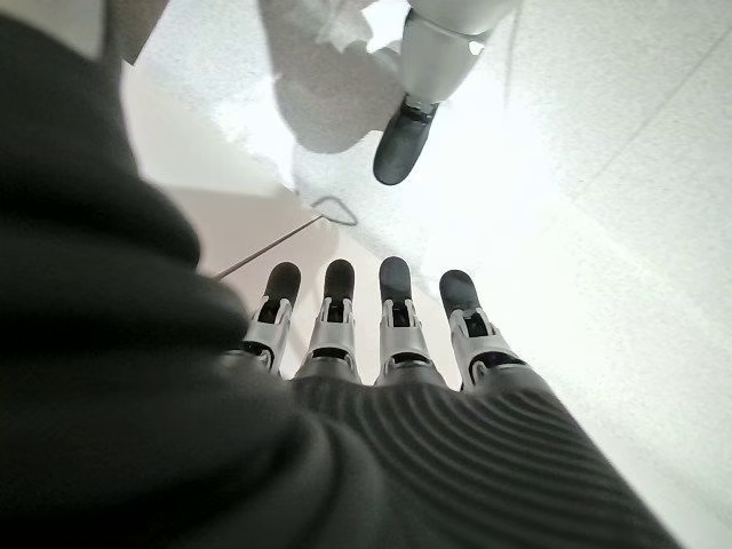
[INFO] the point at (344, 195) camera distance: 21 inches
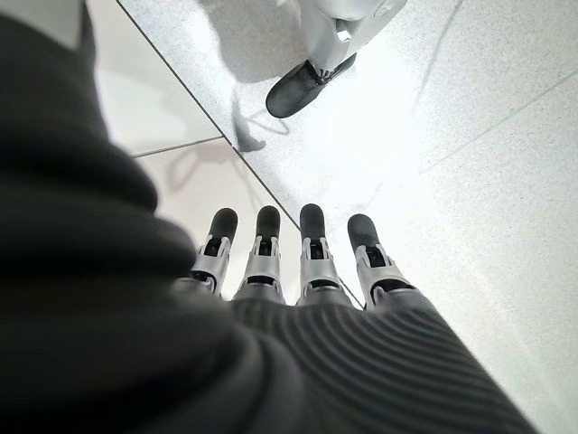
[INFO] the point at (536, 45) camera distance: 17 inches
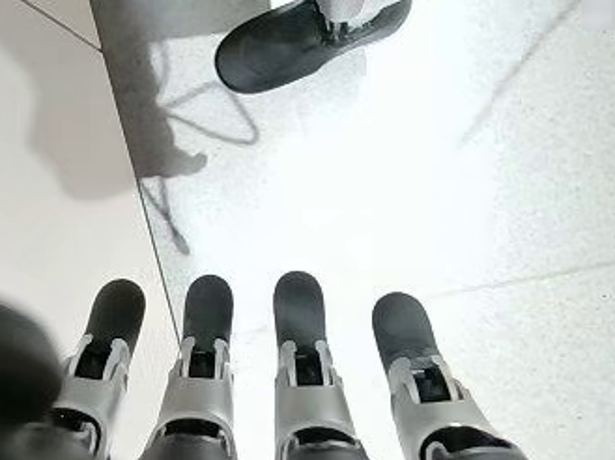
[INFO] the point at (552, 363) camera distance: 24 inches
